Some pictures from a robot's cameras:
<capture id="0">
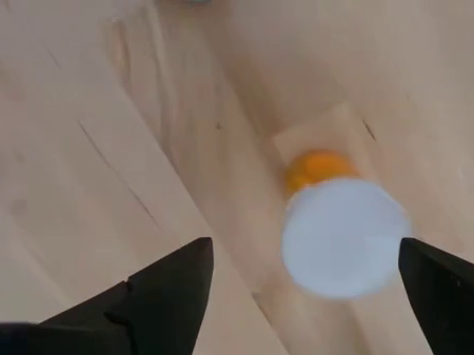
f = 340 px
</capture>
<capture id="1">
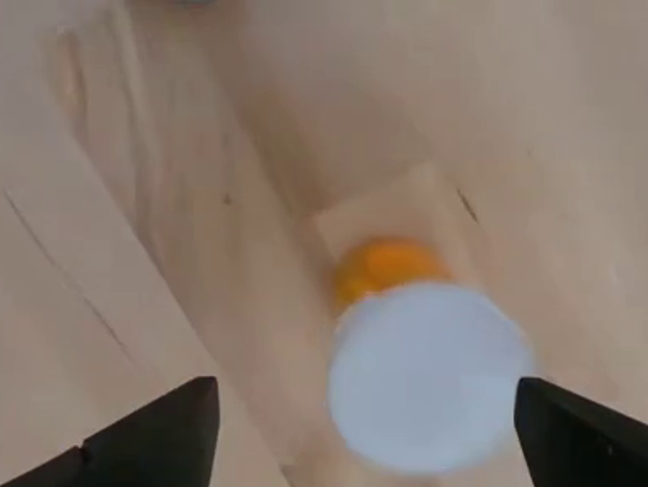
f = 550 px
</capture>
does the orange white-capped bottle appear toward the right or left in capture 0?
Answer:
right
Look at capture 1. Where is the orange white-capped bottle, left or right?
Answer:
right
